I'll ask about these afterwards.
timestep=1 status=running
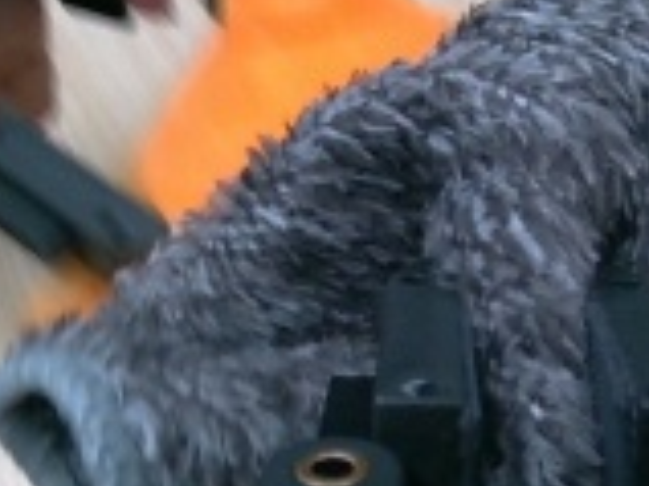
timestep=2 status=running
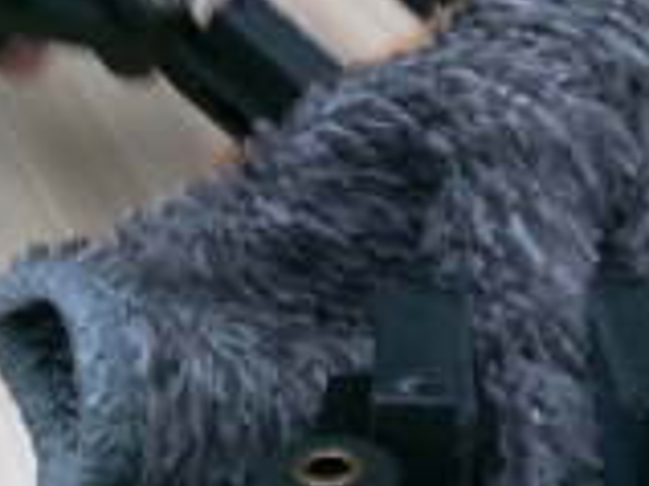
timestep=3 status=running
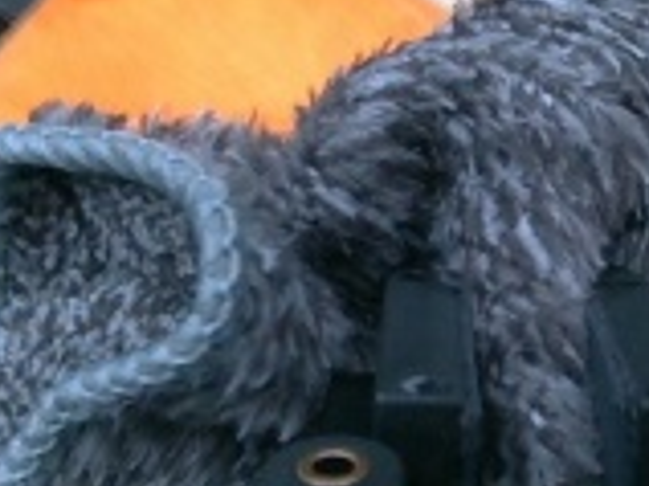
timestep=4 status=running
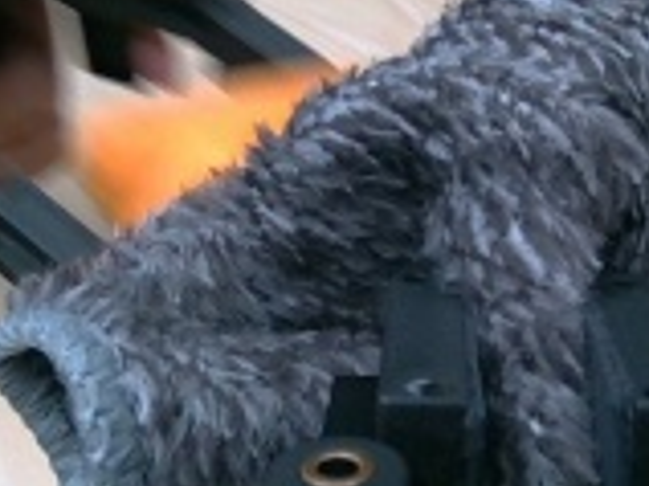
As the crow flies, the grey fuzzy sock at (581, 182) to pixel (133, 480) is 5.3 cm.
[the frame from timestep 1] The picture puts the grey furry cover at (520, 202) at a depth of 9.1 cm.
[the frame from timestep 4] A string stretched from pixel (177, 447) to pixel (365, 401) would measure 1.9 cm.
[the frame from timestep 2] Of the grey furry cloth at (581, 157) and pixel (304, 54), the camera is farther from pixel (304, 54).
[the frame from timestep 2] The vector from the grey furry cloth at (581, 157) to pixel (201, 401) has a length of 4.6 cm.
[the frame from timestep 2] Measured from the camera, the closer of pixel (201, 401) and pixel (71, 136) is pixel (201, 401).
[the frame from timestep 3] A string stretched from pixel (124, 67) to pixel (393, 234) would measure 6.4 cm.
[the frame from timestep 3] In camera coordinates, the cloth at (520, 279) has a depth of 8.7 cm.
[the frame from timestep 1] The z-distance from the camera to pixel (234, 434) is 9.1 cm.
